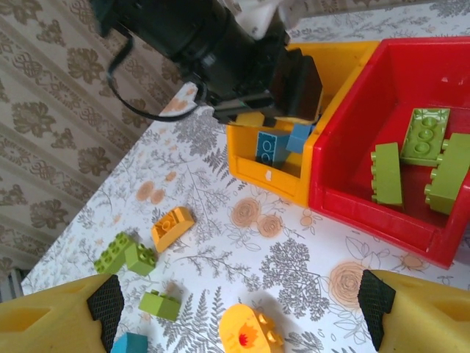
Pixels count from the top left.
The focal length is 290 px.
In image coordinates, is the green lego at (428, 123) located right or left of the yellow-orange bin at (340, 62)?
right
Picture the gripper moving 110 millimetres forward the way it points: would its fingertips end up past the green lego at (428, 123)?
No
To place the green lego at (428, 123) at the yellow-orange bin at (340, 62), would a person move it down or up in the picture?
up
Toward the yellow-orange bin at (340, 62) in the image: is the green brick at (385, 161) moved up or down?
up
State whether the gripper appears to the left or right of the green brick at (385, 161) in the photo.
left
